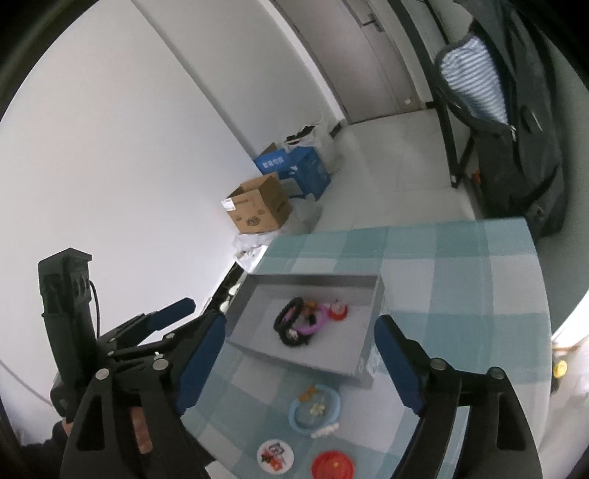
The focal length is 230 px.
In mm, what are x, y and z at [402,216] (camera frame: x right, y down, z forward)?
(443, -167, 906)

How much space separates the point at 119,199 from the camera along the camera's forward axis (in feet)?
2.351

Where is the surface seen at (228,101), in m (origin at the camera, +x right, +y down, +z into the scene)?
(-0.440, -0.945, 1.112)

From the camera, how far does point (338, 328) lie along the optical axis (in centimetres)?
25.1

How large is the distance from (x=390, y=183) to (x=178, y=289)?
120.0 centimetres

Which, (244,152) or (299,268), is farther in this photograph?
(244,152)

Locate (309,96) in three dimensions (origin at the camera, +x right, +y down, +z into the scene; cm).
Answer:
(8.6, -148.0, 174.7)

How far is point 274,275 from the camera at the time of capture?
0.915ft

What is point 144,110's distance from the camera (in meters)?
0.720

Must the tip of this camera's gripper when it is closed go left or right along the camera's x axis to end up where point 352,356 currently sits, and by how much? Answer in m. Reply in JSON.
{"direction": "right", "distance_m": 0.054}

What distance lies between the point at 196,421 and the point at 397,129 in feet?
6.852

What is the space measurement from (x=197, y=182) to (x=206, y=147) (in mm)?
206

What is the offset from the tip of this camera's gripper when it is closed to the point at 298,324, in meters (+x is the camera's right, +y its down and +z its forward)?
(-0.003, 0.046, 0.135)

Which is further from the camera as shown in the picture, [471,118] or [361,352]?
[471,118]

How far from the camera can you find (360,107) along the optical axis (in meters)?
1.947

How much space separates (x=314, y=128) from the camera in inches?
51.36

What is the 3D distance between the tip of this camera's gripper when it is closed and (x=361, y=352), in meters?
0.066

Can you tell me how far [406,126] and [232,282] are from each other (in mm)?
1796

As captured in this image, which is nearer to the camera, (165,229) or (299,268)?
(299,268)

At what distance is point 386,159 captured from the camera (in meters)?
1.298

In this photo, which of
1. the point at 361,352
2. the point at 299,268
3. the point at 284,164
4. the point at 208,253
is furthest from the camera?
the point at 284,164

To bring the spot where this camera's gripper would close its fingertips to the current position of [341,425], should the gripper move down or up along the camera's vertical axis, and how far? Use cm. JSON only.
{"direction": "down", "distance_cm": 12.5}

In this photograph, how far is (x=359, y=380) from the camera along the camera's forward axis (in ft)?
0.517

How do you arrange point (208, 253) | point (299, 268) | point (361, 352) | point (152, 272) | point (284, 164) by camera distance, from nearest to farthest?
point (361, 352) < point (299, 268) < point (152, 272) < point (208, 253) < point (284, 164)

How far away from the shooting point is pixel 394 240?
29.9cm

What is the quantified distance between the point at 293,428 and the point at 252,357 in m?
0.119

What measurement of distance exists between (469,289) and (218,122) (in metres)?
1.326
